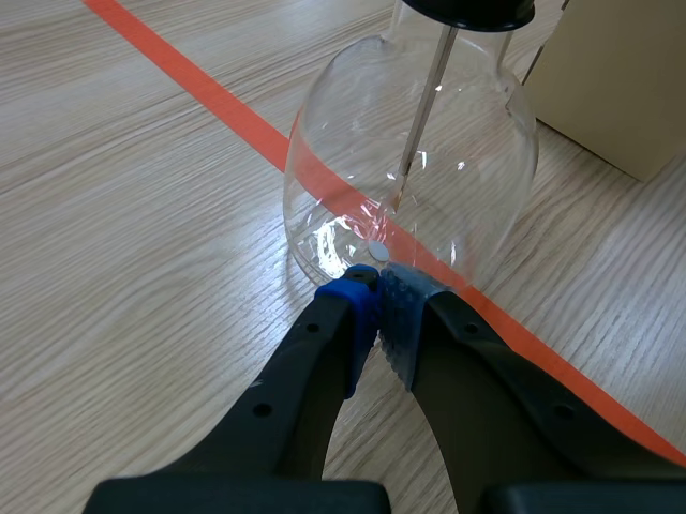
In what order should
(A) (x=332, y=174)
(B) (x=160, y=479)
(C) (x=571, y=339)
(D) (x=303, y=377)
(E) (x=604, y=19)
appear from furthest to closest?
1. (E) (x=604, y=19)
2. (C) (x=571, y=339)
3. (A) (x=332, y=174)
4. (D) (x=303, y=377)
5. (B) (x=160, y=479)

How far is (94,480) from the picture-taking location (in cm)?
14.0

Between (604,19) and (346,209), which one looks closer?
(346,209)

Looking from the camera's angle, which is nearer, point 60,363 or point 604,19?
point 60,363

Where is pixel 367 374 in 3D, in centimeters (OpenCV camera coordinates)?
(0.8, 4.4, 17.0)

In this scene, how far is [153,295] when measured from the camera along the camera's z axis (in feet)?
0.591

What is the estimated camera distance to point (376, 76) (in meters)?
0.124

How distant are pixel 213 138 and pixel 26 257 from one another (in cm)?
10.9

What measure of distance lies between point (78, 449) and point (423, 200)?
14.7cm

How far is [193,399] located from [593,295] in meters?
0.188

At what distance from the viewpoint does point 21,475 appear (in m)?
0.139

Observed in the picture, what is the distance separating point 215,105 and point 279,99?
39mm

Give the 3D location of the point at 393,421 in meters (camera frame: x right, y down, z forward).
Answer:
(0.018, 0.060, 0.161)

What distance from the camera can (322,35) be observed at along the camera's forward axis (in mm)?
310

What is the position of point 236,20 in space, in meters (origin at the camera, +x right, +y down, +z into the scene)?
(-0.082, -0.182, 0.310)

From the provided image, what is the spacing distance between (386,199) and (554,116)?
0.189 metres

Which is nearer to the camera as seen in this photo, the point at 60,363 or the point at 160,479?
the point at 160,479

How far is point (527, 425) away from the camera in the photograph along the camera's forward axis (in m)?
0.065

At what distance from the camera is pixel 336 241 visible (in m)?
0.156

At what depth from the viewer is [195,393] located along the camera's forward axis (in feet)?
0.523

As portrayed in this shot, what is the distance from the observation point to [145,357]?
0.165 metres

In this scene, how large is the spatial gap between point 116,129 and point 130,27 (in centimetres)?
11.0

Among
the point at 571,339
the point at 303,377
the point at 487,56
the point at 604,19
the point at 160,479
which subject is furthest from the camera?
the point at 604,19
